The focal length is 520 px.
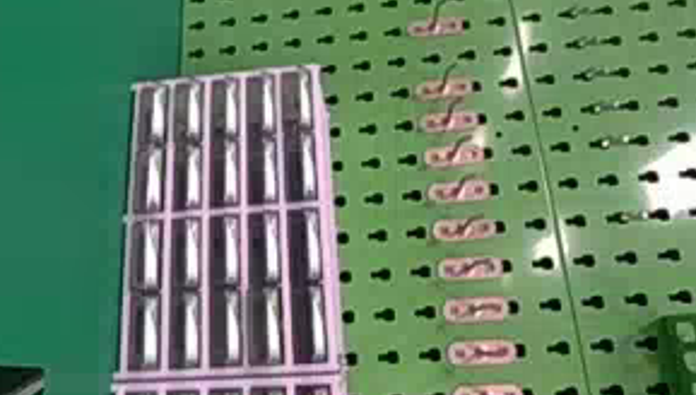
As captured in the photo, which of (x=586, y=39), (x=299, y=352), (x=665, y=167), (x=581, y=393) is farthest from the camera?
(x=586, y=39)

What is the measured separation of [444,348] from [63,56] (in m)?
0.523

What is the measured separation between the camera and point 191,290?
0.524 metres

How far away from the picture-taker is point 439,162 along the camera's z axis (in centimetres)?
70.5

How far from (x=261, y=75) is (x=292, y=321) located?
271 mm

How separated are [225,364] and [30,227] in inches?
8.85

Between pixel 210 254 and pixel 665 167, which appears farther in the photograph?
pixel 665 167

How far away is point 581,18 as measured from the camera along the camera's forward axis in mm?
750

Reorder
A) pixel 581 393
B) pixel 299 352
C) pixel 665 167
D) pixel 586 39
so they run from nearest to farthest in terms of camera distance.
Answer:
pixel 299 352 → pixel 581 393 → pixel 665 167 → pixel 586 39

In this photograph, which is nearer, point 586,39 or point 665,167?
point 665,167

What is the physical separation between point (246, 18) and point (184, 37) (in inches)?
3.99

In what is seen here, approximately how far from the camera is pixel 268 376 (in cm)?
50.1

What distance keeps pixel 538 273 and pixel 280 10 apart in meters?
0.518

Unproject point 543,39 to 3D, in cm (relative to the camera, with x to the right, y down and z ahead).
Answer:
(27.3, -22.3, 74.4)

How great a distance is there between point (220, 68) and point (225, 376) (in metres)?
0.450

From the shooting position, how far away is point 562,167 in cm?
69.7

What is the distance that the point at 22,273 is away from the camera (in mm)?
372

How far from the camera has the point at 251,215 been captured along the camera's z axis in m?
0.544

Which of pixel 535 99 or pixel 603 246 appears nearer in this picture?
pixel 603 246

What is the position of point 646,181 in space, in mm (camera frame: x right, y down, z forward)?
(382, -21, 700)

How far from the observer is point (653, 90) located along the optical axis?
2.356ft

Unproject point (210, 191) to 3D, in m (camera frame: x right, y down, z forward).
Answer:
(-0.148, -0.007, 0.551)

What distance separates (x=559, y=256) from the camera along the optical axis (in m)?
0.668
